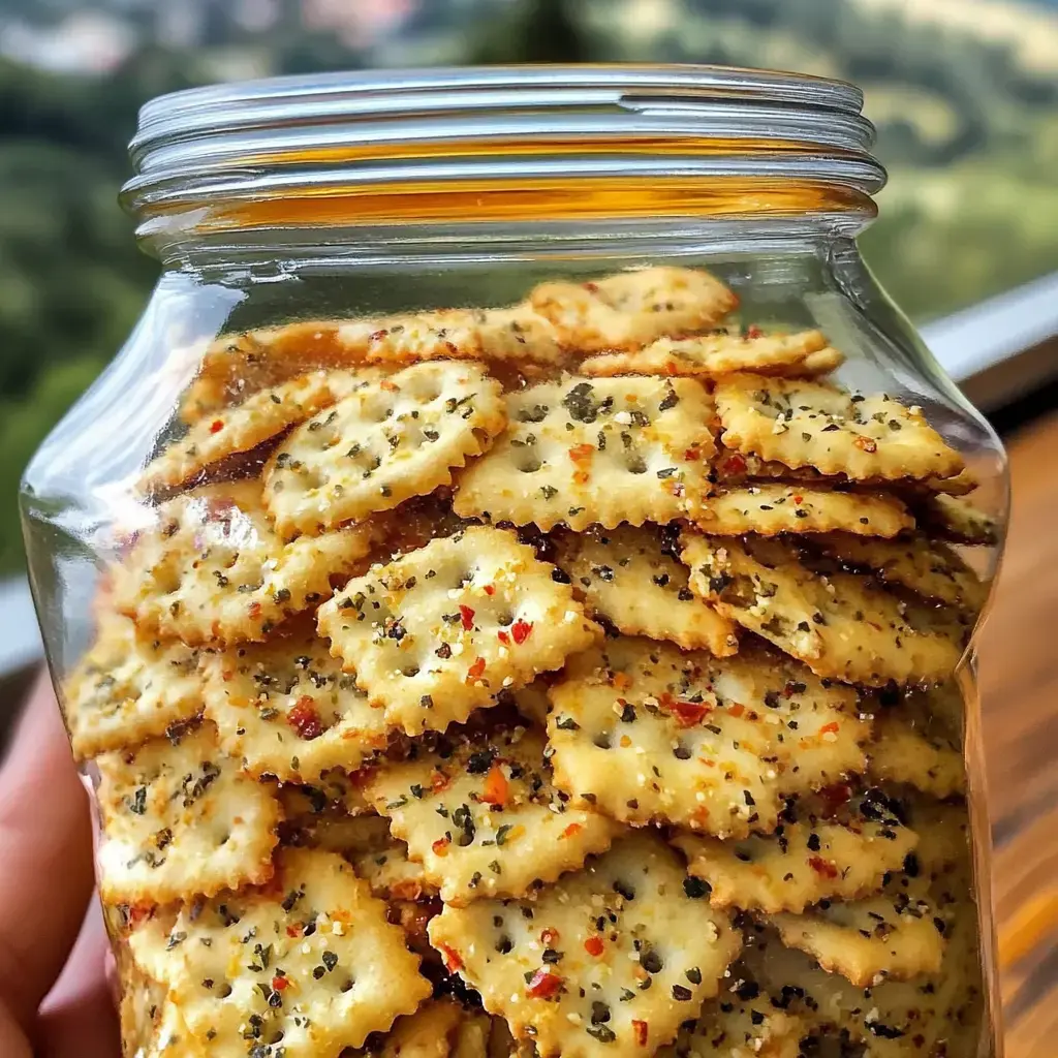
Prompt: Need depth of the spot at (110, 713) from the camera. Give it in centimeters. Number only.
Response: 21.0

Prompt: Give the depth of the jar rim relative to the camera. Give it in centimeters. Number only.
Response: 20.0

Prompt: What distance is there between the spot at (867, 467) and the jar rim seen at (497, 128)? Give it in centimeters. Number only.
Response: 5.8

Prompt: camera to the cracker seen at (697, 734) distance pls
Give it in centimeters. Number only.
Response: 19.1

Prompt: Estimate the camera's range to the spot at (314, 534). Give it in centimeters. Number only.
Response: 19.7

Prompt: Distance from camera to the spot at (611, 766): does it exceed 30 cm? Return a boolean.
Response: False

